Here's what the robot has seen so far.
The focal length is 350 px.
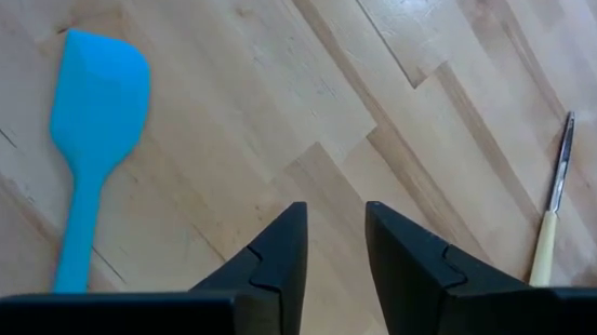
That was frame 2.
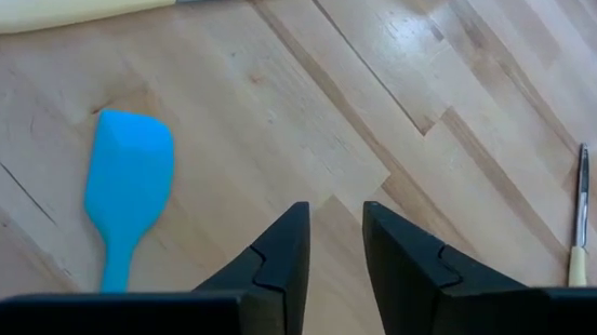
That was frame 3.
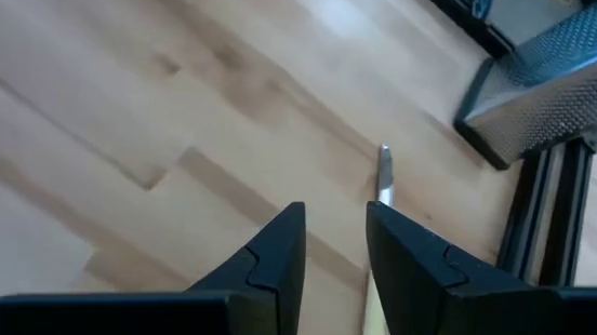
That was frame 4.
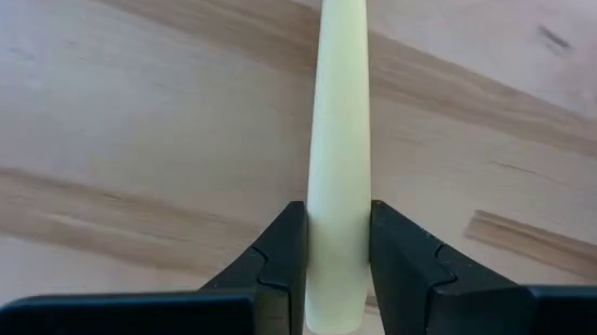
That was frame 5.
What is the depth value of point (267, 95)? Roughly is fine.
About 4 inches
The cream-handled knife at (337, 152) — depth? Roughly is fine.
About 4 inches
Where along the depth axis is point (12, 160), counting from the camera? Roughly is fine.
About 4 inches
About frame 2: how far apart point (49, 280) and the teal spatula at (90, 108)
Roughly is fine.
About 3 inches
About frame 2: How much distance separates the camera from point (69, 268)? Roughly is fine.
About 6 inches
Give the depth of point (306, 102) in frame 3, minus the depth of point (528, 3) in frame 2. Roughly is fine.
-3 inches
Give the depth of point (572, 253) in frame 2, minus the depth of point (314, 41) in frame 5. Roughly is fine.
8 inches
